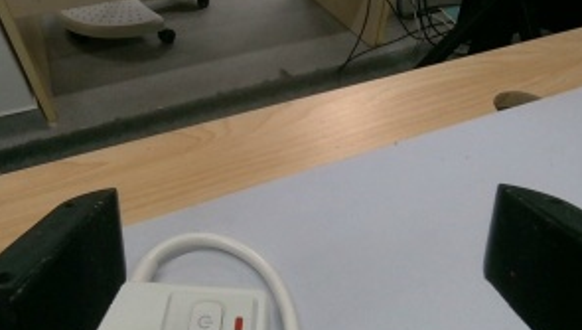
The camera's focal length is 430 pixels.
(1) Need the farther of the spot at 318,153 and the spot at 237,0 from the camera.
Solution: The spot at 237,0.
(2) In this photo, does the spot at 24,76 lie less than 2000 mm from the point the shot was taken from? (yes/no)
Solution: Yes.
(3) Give me the depth of the spot at 458,70. In mm, please. No need to be exact.
Solution: About 416 mm.
(4) Distance of the spot at 267,228 from the lens? In mm, please. No need to be exact.
Solution: About 243 mm.
